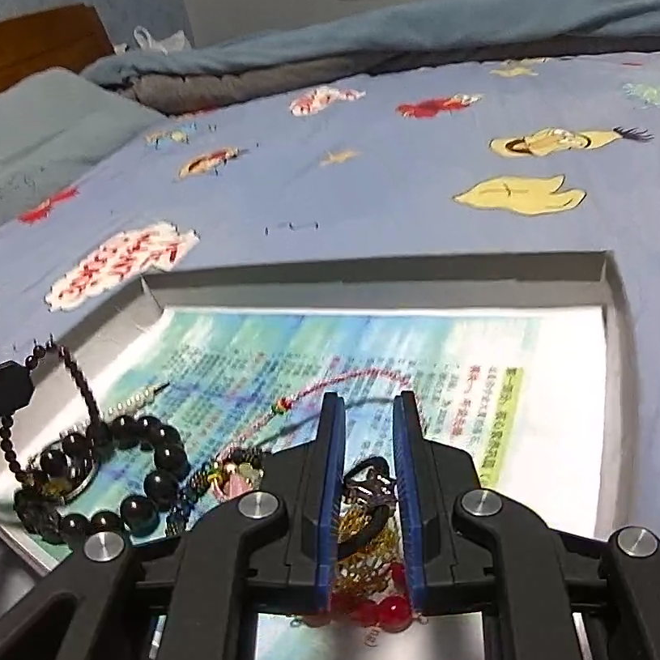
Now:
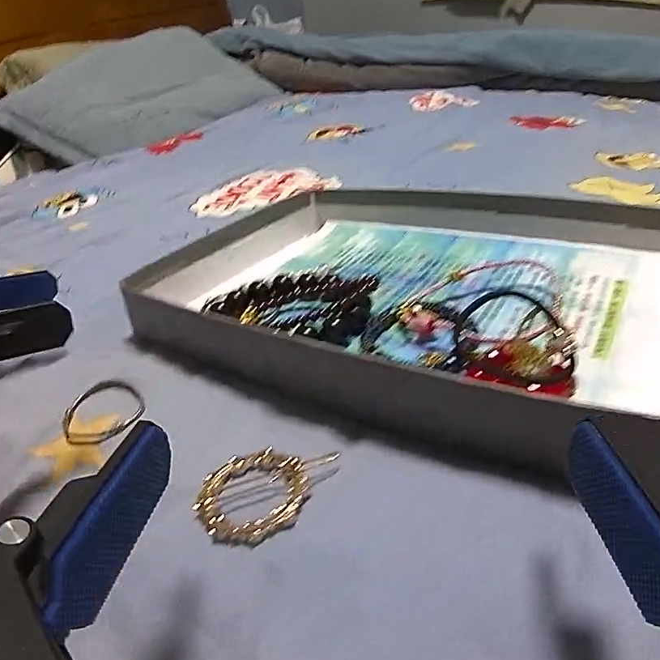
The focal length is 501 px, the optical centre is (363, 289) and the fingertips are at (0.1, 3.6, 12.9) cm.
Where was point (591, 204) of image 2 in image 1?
[470, 255]
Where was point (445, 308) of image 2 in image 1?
[270, 455]
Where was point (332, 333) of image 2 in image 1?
[134, 517]
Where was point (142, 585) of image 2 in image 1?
out of view
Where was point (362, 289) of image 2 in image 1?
[176, 440]
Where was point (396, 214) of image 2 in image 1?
[235, 295]
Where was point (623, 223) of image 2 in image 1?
[512, 278]
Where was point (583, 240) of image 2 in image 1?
[461, 304]
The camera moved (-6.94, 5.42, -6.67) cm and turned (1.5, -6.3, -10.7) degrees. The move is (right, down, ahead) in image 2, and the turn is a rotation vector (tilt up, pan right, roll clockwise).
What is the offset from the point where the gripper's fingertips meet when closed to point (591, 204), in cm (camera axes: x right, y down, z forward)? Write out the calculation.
Match in image 1: (470, 255)
Lens distortion: too large to triangulate
Depth by eye ≈ 28.2 cm
Right of the camera ≈ 14.0 cm
Down from the camera ≈ -5.2 cm
From the fingertips = (right, down, depth) - fingertips = (14.0, -5.2, 28.2) - (0.1, 3.6, 12.9) = (13.9, -8.8, 15.3) cm
Between the fingers? no
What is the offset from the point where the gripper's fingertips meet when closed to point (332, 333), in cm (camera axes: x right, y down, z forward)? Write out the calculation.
Match in image 1: (134, 517)
Lens distortion: too large to triangulate
Depth by eye ≈ 23.8 cm
Right of the camera = (x - centre x) * depth / focal length = (332 - 363) * 23.8 / 501 = -1.5 cm
Down from the camera = (y - centre y) * depth / focal length = (333 - 289) * 23.8 / 501 = 2.1 cm
From the fingertips = (right, down, depth) - fingertips = (-1.5, 2.1, 23.8) - (0.1, 3.6, 12.9) = (-1.6, -1.5, 10.9) cm
Between the fingers? no
